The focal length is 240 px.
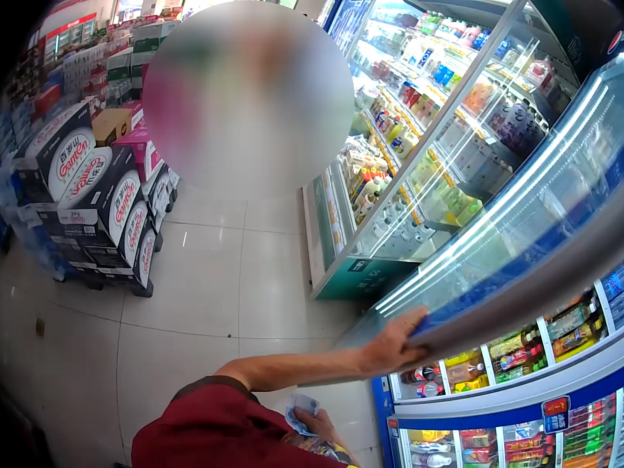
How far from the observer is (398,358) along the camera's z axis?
1.080 ft

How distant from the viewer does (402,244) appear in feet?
3.58

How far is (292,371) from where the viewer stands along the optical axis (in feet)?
1.15

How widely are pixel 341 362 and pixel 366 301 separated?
3.792 feet

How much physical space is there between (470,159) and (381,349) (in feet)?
2.63

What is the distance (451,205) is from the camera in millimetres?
864

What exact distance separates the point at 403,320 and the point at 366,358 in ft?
0.30

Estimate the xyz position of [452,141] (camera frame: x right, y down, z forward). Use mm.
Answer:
(581, -402, 830)

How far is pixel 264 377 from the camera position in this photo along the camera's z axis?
33.9 cm

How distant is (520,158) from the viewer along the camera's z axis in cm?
64.1

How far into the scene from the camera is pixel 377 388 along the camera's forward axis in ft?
3.73

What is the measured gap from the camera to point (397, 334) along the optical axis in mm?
344

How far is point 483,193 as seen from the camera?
82.5 centimetres

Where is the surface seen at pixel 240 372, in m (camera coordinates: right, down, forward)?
(-0.121, 0.222, 0.329)

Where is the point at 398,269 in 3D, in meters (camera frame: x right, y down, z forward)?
(0.468, 0.191, 1.227)

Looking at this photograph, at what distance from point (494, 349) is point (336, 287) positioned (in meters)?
0.87
